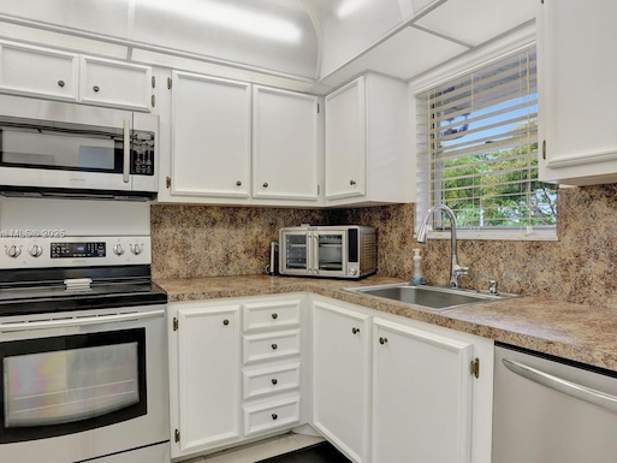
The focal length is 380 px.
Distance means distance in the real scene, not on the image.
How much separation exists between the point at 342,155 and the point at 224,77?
2.83ft

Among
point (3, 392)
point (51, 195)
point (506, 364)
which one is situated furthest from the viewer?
point (51, 195)

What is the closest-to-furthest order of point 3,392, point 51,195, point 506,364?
point 506,364
point 3,392
point 51,195

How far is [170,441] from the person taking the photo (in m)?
1.82

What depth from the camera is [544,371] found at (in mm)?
1099

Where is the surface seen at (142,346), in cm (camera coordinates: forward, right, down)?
(175, -78, 54)

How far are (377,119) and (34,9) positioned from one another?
178 centimetres

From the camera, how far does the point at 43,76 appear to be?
1.82 metres

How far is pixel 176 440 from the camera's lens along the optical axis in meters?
1.86

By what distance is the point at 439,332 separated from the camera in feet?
4.65

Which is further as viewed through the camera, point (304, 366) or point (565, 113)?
point (304, 366)

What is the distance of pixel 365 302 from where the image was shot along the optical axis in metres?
1.75

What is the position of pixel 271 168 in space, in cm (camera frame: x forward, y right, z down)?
(243, -24, -40)

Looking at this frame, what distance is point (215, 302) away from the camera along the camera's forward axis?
1942 millimetres

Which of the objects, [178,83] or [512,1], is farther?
[178,83]

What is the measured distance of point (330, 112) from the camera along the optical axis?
255 cm

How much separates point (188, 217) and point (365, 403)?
1.54m

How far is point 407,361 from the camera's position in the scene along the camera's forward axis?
154cm

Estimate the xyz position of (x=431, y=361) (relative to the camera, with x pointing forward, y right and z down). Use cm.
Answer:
(144, 46, 49)

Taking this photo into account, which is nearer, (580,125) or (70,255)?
(580,125)

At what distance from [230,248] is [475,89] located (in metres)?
1.77

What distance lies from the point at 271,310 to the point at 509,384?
1.21 meters

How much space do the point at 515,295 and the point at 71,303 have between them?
200 cm
